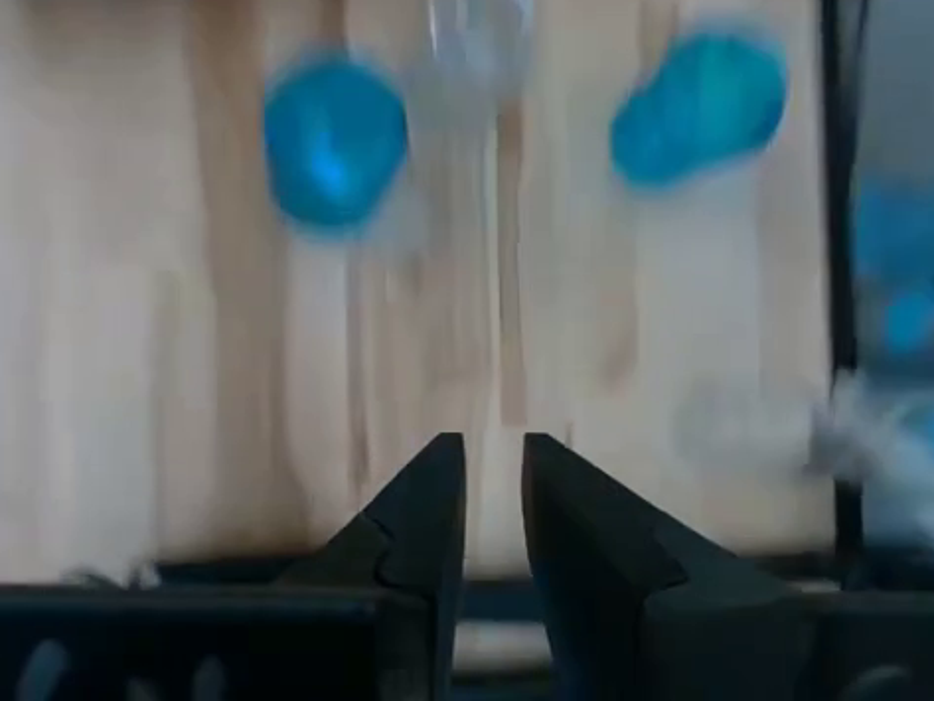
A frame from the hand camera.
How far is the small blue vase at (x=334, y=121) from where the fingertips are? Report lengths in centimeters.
19.9 cm.

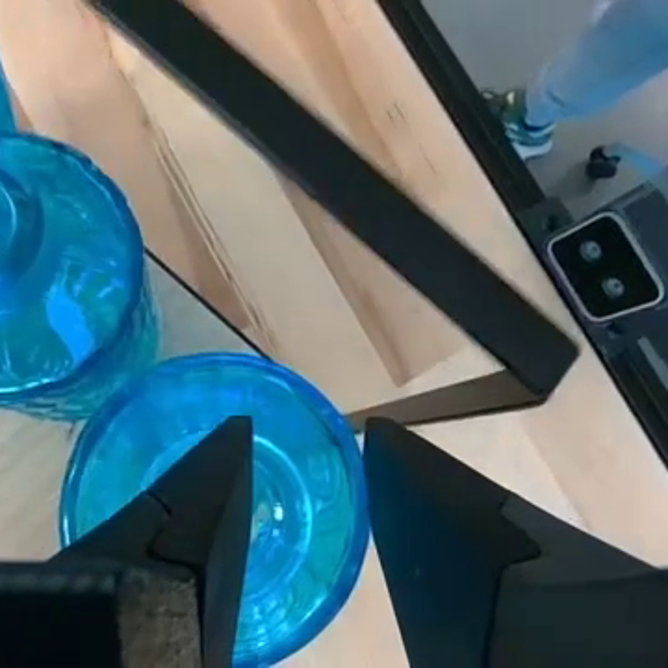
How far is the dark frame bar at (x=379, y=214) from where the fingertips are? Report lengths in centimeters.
4.4 cm.

